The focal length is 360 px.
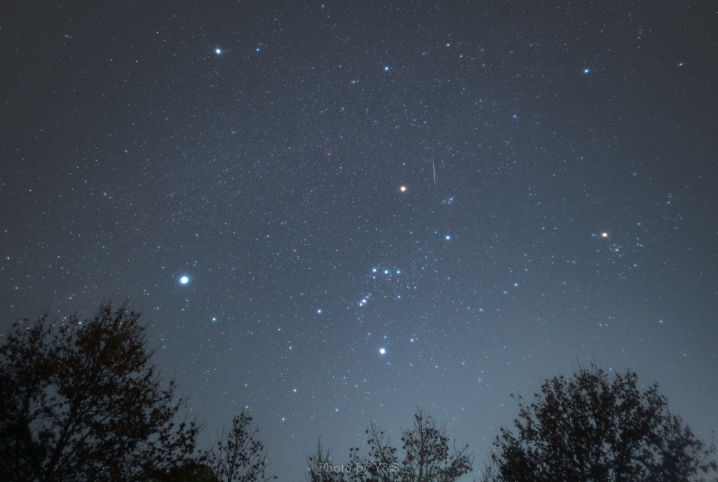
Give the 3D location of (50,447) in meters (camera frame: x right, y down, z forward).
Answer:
(-7.35, 4.91, 8.59)

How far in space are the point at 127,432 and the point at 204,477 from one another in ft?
17.0

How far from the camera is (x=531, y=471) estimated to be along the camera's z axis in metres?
13.3

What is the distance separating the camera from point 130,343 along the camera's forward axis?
10016mm

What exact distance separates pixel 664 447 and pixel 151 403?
16.6 meters

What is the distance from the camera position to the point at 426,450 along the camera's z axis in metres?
16.0

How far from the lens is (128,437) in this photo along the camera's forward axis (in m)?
9.11

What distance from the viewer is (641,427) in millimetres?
12812

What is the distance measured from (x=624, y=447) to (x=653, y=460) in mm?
892

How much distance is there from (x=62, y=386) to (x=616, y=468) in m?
17.0

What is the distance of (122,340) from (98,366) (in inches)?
31.2

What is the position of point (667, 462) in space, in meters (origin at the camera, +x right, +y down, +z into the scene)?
(10.33, 7.38, 12.06)

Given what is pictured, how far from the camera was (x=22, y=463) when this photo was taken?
820 centimetres

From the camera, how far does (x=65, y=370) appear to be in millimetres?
9234

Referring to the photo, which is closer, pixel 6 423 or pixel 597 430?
pixel 6 423

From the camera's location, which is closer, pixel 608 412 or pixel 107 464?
pixel 107 464

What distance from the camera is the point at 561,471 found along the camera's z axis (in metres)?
12.6

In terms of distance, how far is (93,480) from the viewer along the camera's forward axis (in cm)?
850

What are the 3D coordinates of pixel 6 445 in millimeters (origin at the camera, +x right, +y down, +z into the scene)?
(-7995, 4630, 8188)

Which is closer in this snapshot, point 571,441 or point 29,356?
point 29,356

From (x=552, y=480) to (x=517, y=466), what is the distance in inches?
52.7
